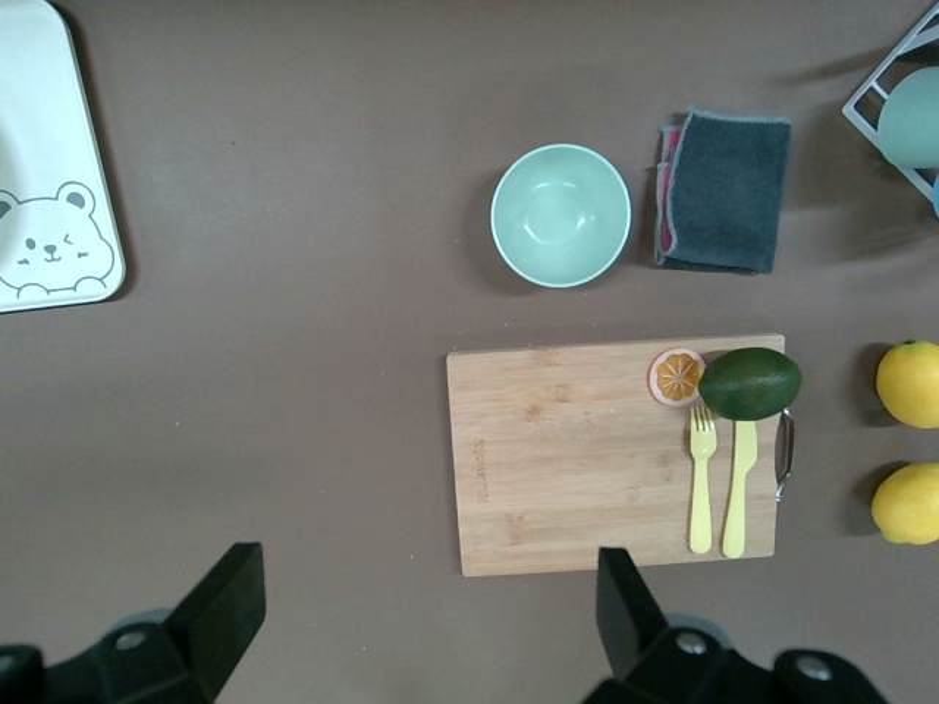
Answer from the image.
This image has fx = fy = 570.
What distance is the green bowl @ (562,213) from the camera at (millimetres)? 523 millimetres.
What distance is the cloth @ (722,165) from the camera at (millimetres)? 510 millimetres.
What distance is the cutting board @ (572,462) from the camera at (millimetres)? 569 millimetres.
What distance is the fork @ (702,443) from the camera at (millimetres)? 556 millimetres.
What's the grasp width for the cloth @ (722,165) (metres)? 0.115 metres.
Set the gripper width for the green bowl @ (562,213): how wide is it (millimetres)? 119 millimetres.
